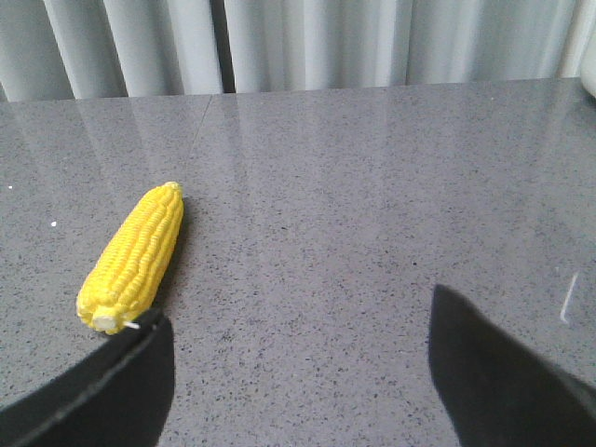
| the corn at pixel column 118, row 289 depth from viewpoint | 31.7 cm |
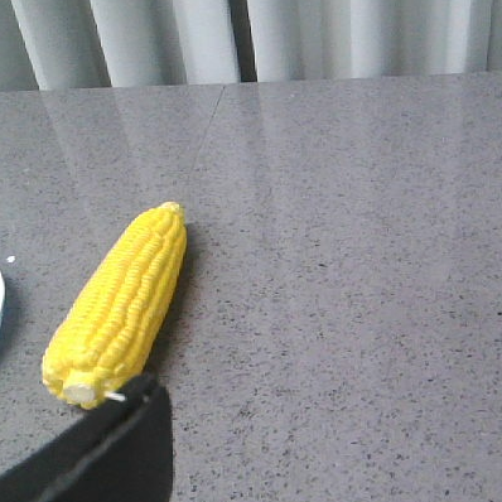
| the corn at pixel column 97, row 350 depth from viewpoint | 31.8 cm |
